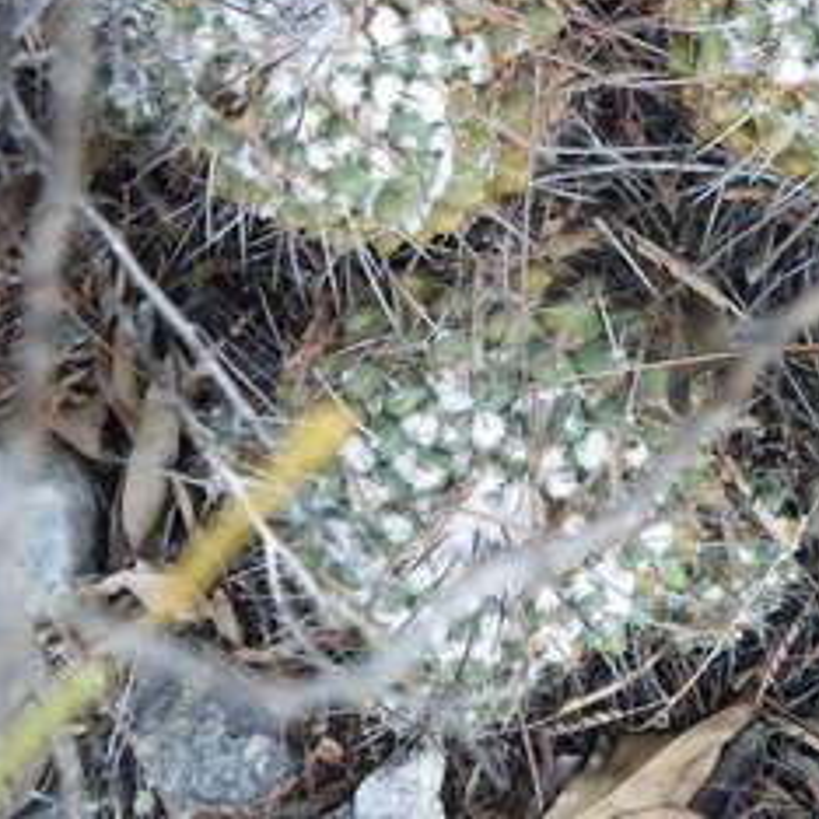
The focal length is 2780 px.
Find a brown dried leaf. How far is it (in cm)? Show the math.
Pixel: (152, 460)
Endpoints: (131, 547), (169, 369)
Size in the image = sqrt((169 - 131)**2 + (547 - 369)**2) = 182 px
Real size ~ 3.9 cm
Distance from the camera = focal length * real size / size in the image = 2780 * 3.9 / 182 = 59.6 cm
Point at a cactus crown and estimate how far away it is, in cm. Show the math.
Pixel: (523, 477)
Endpoints: (313, 376), (764, 614)
Size in the image = sqrt((764 - 313)**2 + (614 - 376)**2) = 510 px
Real size ~ 10.2 cm
Distance from the camera = focal length * real size / size in the image = 2780 * 10.2 / 510 = 55.6 cm
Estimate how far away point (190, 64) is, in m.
0.537
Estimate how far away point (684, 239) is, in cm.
59.7
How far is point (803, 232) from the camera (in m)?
0.591
